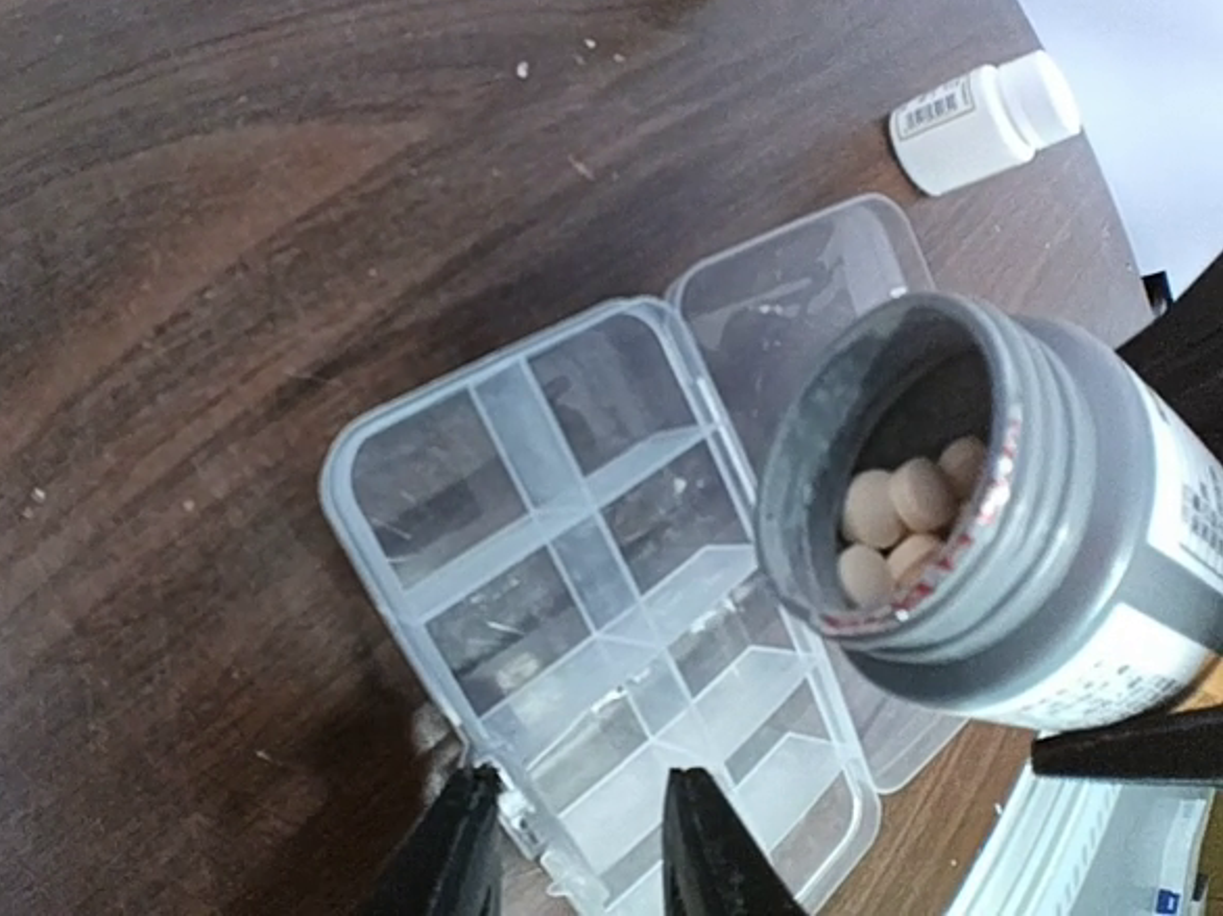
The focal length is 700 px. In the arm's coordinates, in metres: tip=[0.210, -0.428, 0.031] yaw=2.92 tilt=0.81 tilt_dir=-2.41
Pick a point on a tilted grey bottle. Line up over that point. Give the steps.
Tilted grey bottle: at (1059, 541)
Spot straight below the gripper: (523, 771)
Gap right in the picture ≈ 0.018 m
Gap up in the picture ≈ 0.035 m
Picture right, in the arm's axes = (cos(yaw), sin(yaw)) = (cos(2.92), sin(2.92)) = (-0.976, 0.220)
Picture up, in the arm's axes = (-sin(yaw), cos(yaw)) = (-0.220, -0.976)
Move = gap right × picture right + gap up × picture up = 0.018 × (-0.976, 0.220) + 0.035 × (-0.220, -0.976) = (-0.025, -0.030) m
New position = tip + move = (0.210, -0.428) + (-0.025, -0.030) = (0.185, -0.458) m
Distance to move = √((-0.025)² + (-0.030)²) = 0.039 m
Lined up to begin with (within 0.02 m)? 0.039 ≥ 0.02, so no
